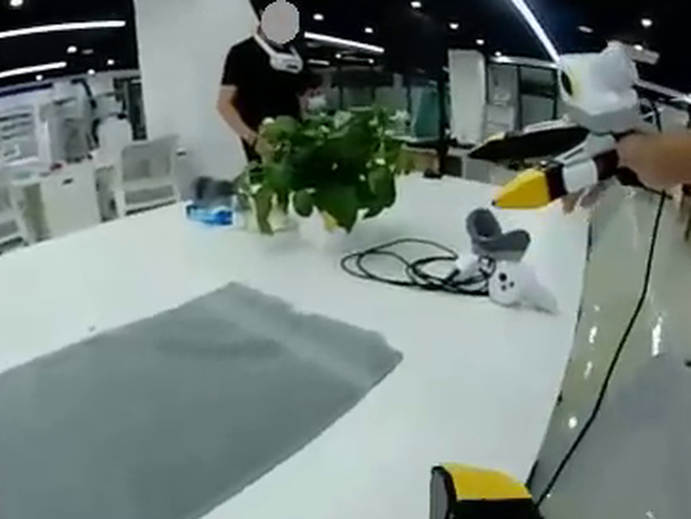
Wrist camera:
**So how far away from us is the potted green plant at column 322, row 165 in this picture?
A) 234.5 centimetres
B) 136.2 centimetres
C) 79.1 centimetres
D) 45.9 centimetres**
C) 79.1 centimetres

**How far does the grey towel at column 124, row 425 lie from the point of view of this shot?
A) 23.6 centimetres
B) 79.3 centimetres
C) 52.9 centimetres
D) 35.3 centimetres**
D) 35.3 centimetres

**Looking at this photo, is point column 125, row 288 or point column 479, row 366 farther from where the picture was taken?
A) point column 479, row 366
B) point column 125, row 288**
B) point column 125, row 288

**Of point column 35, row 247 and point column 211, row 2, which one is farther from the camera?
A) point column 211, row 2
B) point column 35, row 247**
A) point column 211, row 2

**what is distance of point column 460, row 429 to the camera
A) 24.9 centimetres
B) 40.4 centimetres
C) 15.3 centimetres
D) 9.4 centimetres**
B) 40.4 centimetres

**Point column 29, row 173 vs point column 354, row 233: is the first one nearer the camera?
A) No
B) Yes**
A) No

